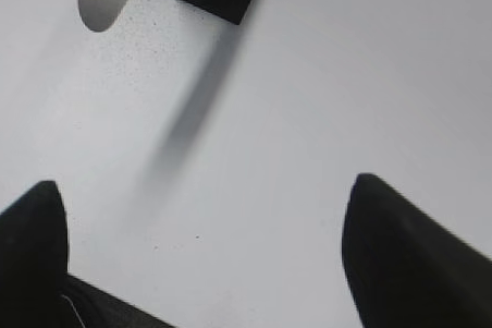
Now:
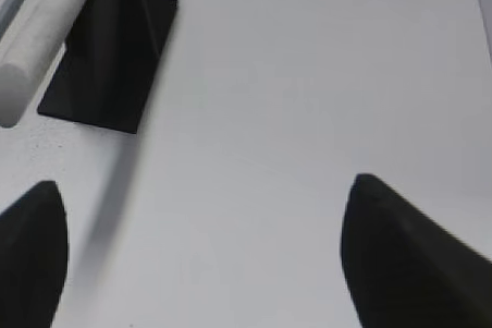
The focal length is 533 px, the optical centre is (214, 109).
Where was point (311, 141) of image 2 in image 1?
[443, 75]
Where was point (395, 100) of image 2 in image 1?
out of view
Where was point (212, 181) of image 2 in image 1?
[314, 101]
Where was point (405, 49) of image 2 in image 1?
out of view
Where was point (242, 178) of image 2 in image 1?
[348, 104]
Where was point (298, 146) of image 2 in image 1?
[425, 79]
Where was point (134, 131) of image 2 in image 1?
[237, 21]
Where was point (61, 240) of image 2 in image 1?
on the gripper
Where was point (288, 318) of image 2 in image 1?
hidden
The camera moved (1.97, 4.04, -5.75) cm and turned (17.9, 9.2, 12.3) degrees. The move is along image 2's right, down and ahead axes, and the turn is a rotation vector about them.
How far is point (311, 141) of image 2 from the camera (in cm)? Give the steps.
Same point in image 1: (443, 75)
Lens distortion: small
With the camera's turn undone = (443, 75) rotated by (-17.9, -9.2, -12.3) degrees = (356, 203)
Parallax in y = 203 - 141 = 62 px
Pixels from centre = 203 - 109 = 94 px
Depth = (focal length * move down - pixels from centre * move ahead) / parallax = (533 * 4.04 - 94 * (-5.75)) / 62 = (2153.32 - (-540.5)) / 62 = 2693.82 / 62 = 43.4 cm
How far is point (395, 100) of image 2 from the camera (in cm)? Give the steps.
Same point in image 1: out of view, so can't triangulate
Estimated depth ≈ 46.7 cm
